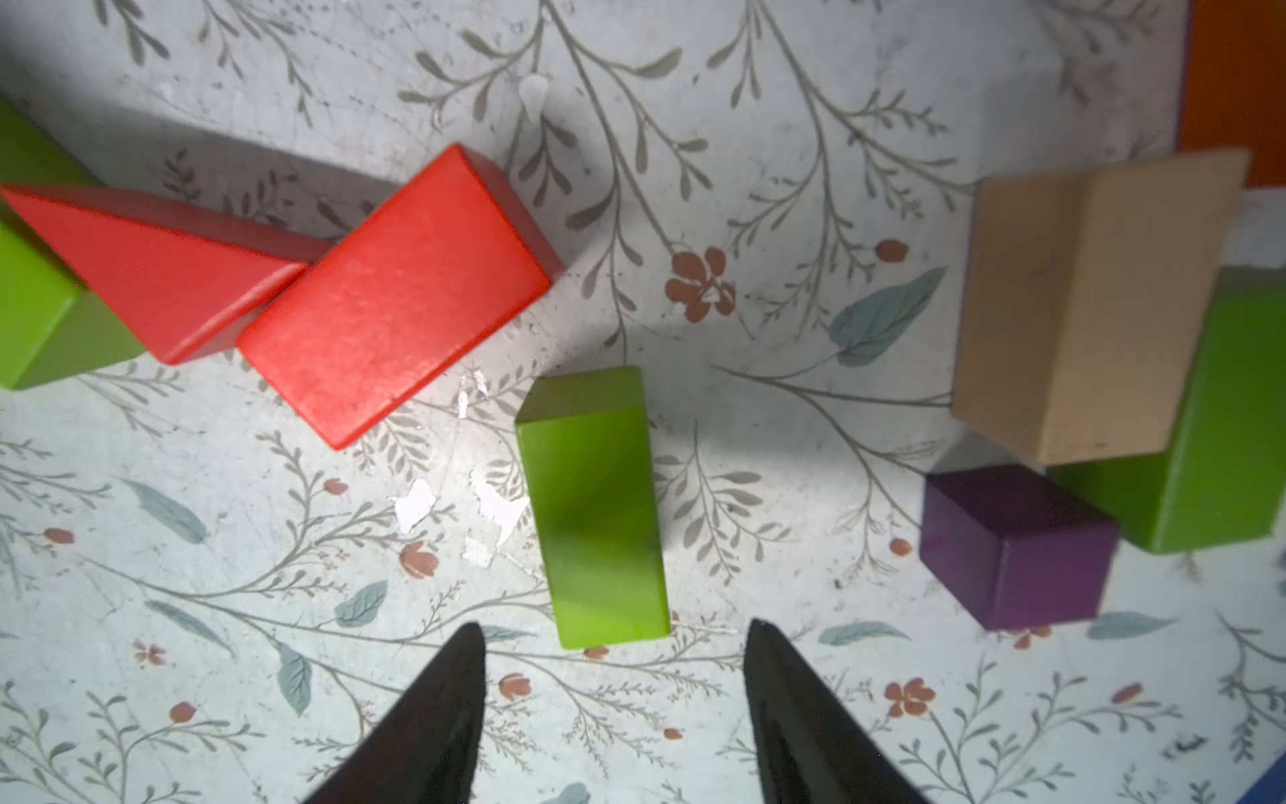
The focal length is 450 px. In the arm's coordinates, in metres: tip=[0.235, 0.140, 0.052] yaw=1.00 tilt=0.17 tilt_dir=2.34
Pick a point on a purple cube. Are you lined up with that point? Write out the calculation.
Purple cube: pixel (1015, 550)
Spot straight below the gripper: (623, 595)
Gap right in the picture ≈ 0.097 m
Gap up in the picture ≈ 0.010 m
Picture right, in the arm's axes = (cos(yaw), sin(yaw)) = (cos(1.00), sin(1.00)) = (0.540, 0.841)
Picture up, in the arm's axes = (-sin(yaw), cos(yaw)) = (-0.841, 0.540)
Move = gap right * picture right + gap up * picture up = 0.097 * (0.540, 0.841) + 0.010 * (-0.841, 0.540) = (0.044, 0.087) m
New position = tip + move = (0.235, 0.140) + (0.044, 0.087) = (0.279, 0.227) m
Distance to move = sqrt(0.044^2 + 0.087^2) = 0.097 m
Lined up (within 0.02 m)? 0.097 >= 0.02, so no
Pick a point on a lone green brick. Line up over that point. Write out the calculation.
Lone green brick: pixel (591, 508)
Spot straight below the gripper: (623, 595)
Gap right in the picture ≈ -0.007 m
Gap up in the picture ≈ 0.023 m
Picture right, in the arm's axes = (cos(yaw), sin(yaw)) = (cos(1.00), sin(1.00)) = (0.540, 0.841)
Picture up, in the arm's axes = (-sin(yaw), cos(yaw)) = (-0.841, 0.540)
Move = gap right * picture right + gap up * picture up = -0.007 * (0.540, 0.841) + 0.023 * (-0.841, 0.540) = (-0.023, 0.007) m
New position = tip + move = (0.235, 0.140) + (-0.023, 0.007) = (0.212, 0.147) m
Distance to move = sqrt((-0.023)^2 + 0.007^2) = 0.024 m
Lined up before moving (within 0.02 m)? 0.024 >= 0.02, so no
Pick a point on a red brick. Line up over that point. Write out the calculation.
Red brick: pixel (397, 292)
Spot straight below the gripper: (623, 595)
Gap right in the picture ≈ -0.045 m
Gap up in the picture ≈ 0.068 m
Picture right, in the arm's axes = (cos(yaw), sin(yaw)) = (cos(1.00), sin(1.00)) = (0.540, 0.841)
Picture up, in the arm's axes = (-sin(yaw), cos(yaw)) = (-0.841, 0.540)
Move = gap right * picture right + gap up * picture up = -0.045 * (0.540, 0.841) + 0.068 * (-0.841, 0.540) = (-0.081, -0.001) m
New position = tip + move = (0.235, 0.140) + (-0.081, -0.001) = (0.154, 0.139) m
Distance to move = sqrt((-0.081)^2 + (-0.001)^2) = 0.081 m
Lined up before moving (within 0.02 m)? 0.081 >= 0.02, so no
